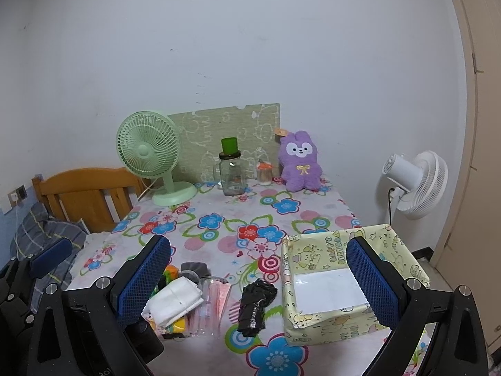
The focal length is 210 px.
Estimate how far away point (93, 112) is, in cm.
72.2
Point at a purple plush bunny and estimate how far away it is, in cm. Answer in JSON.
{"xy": [302, 171], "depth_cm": 69.3}
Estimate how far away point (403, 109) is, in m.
0.750
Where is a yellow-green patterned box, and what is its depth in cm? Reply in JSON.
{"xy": [320, 251], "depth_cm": 33.7}
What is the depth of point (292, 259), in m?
0.344
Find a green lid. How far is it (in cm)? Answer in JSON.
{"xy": [229, 147], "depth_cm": 67.6}
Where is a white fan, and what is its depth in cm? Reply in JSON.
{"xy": [421, 181], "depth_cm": 63.8}
